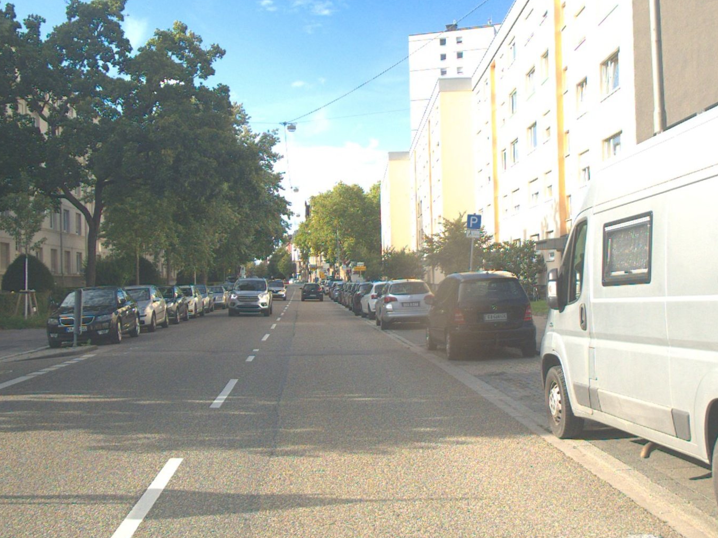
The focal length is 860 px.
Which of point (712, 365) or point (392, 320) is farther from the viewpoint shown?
point (392, 320)

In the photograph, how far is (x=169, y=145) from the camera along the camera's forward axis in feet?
111

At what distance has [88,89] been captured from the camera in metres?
36.3

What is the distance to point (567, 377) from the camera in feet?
26.4

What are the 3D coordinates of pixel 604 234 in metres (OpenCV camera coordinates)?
(1.97, -0.27, 6.90)

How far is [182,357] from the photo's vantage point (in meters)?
17.4

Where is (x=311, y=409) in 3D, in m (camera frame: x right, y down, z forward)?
(-0.57, 1.61, 10.23)

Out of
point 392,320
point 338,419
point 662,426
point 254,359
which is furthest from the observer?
point 392,320

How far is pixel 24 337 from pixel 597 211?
75.1 feet

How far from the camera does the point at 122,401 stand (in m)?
10.9

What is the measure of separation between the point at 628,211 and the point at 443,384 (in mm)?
6346

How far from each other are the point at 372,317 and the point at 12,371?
2035 cm

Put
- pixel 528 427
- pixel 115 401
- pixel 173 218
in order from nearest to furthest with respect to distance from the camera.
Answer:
pixel 528 427 → pixel 115 401 → pixel 173 218

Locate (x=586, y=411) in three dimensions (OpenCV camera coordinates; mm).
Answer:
(2013, 1201, 7572)

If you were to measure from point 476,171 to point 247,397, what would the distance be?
56.3m

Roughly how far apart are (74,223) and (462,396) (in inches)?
2409

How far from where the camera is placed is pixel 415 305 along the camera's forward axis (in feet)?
86.4

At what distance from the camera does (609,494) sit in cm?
602

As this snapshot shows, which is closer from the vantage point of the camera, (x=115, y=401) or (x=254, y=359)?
(x=115, y=401)

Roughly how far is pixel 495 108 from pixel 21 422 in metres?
51.7

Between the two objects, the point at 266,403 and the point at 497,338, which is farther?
the point at 497,338

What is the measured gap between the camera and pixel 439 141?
224 ft

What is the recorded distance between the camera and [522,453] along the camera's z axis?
7598 mm
